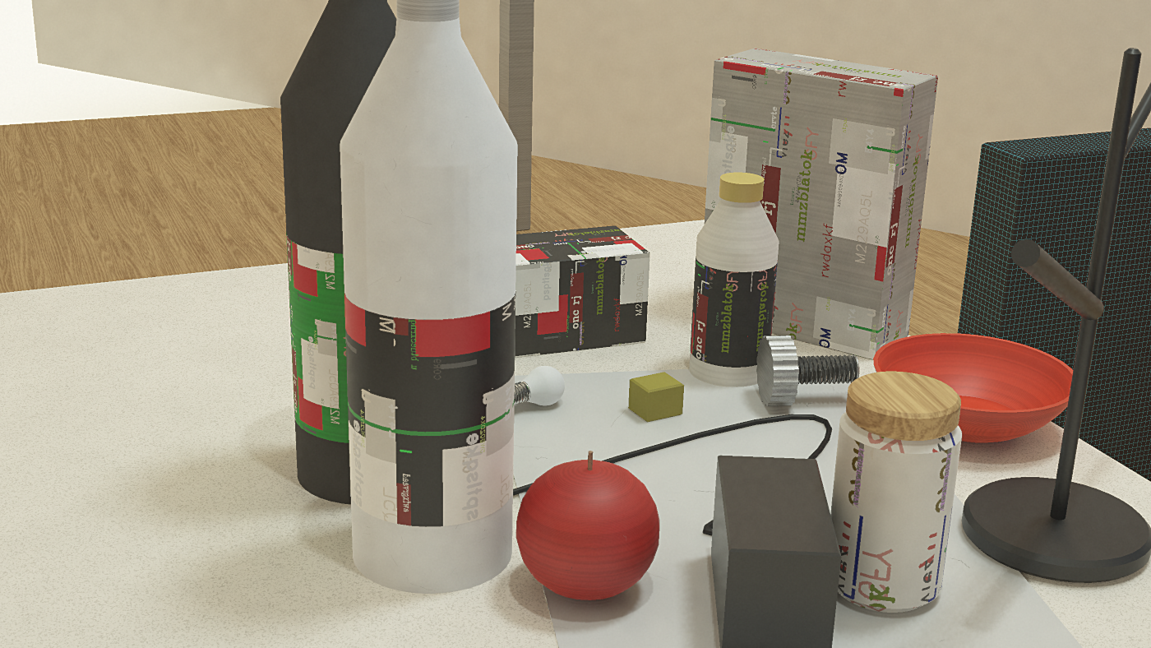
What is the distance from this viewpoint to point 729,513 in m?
0.751

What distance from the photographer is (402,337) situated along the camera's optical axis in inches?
29.18

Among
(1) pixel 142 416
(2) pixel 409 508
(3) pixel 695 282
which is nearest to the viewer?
(2) pixel 409 508

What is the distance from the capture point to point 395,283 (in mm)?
732

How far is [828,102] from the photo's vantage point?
3.516 ft

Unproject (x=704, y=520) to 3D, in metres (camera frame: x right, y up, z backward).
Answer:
(0.075, -0.114, -0.873)

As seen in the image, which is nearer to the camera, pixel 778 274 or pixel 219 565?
pixel 219 565

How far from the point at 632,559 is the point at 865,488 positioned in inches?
4.84

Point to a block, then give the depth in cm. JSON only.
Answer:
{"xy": [774, 554], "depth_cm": 71.8}

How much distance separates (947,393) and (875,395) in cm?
3.8

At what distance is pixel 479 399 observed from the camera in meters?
0.763

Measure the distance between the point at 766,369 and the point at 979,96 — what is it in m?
3.208

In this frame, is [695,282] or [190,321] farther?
[190,321]

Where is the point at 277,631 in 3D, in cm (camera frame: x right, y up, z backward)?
(-15.0, -15.5, -75.6)

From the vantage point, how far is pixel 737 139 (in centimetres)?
112.3

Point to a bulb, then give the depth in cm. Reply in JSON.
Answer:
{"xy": [540, 386], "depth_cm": 100.1}

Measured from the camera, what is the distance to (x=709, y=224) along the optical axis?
103.5cm

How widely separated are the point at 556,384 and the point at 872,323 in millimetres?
254

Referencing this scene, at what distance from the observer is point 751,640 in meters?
0.736
